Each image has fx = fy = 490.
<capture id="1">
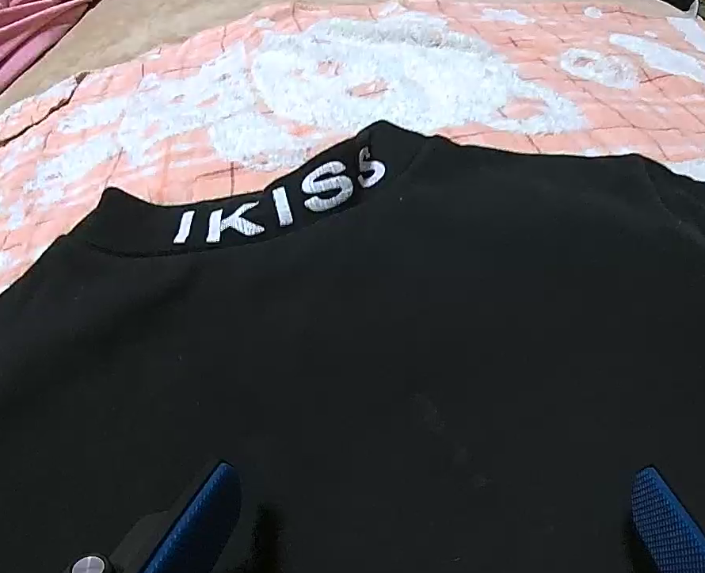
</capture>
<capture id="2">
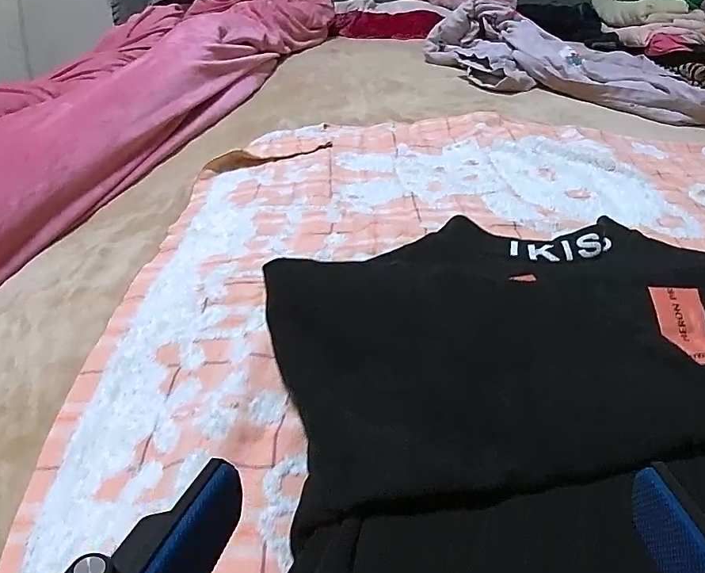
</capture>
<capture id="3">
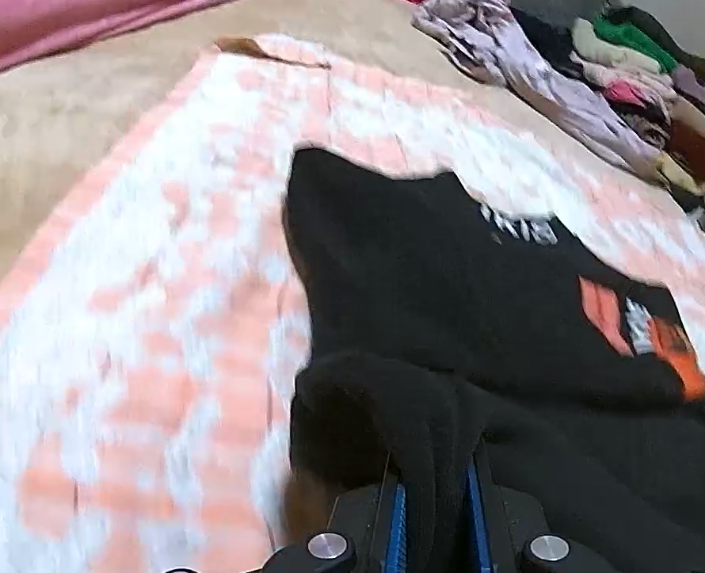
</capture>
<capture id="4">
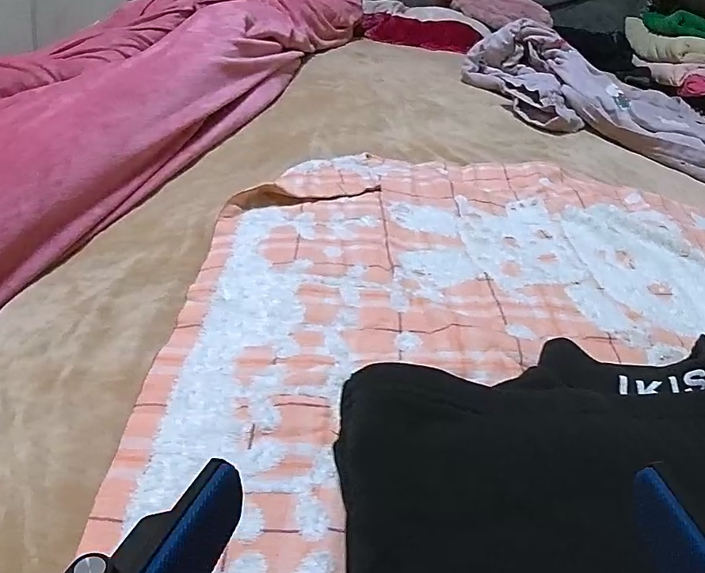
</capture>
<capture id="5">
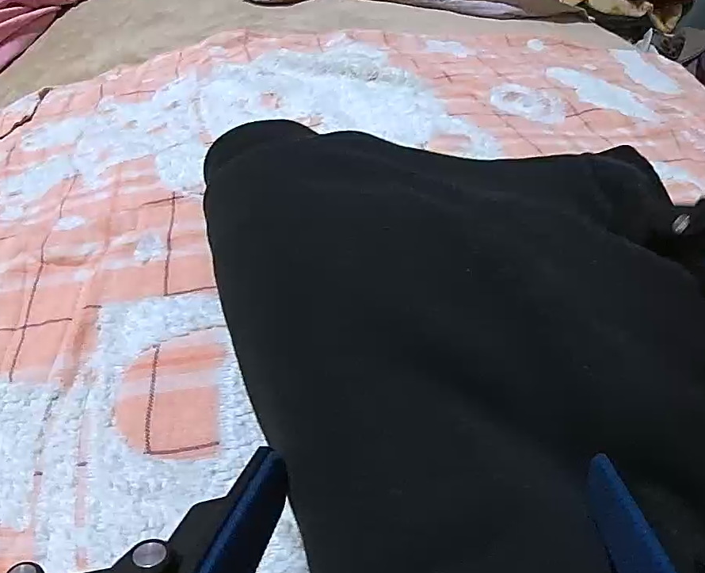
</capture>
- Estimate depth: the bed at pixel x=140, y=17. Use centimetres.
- 68.6 cm
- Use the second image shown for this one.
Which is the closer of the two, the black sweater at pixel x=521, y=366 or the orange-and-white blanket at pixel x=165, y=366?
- the black sweater
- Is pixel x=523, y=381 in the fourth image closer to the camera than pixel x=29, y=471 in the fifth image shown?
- no
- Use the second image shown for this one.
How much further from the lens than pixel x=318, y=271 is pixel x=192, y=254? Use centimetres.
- 11.4 cm
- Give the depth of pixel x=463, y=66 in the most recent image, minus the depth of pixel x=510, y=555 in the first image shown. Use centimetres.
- 34.8 cm
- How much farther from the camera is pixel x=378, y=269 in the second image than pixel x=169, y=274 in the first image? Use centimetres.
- 11.3 cm
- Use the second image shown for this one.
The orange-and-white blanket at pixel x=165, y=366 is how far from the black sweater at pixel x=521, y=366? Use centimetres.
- 21.5 cm
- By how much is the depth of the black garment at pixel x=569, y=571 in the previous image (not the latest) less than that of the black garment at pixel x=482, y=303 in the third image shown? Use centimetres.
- 13.5 cm
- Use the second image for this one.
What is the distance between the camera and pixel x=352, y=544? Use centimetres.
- 17.5 cm
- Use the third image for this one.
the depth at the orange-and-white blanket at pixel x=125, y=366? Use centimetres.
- 20.2 cm
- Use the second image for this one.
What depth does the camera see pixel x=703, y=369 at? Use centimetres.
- 22.5 cm
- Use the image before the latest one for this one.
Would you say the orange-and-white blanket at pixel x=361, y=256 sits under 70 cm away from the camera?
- yes
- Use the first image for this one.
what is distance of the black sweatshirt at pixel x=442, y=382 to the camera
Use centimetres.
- 13.6 cm
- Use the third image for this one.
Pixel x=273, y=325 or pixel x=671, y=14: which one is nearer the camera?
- pixel x=273, y=325
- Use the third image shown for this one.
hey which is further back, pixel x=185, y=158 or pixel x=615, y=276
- pixel x=615, y=276
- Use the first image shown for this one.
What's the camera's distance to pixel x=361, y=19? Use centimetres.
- 42.0 cm
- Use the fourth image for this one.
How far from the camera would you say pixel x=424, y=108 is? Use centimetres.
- 80.2 cm
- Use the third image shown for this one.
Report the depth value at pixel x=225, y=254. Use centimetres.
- 27.7 cm
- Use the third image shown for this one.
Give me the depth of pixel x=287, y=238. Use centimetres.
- 30.7 cm
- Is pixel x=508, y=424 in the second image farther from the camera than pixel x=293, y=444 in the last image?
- yes
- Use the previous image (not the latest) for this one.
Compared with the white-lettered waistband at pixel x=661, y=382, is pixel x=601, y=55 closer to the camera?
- no
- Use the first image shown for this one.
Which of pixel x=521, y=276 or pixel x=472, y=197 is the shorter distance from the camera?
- pixel x=521, y=276
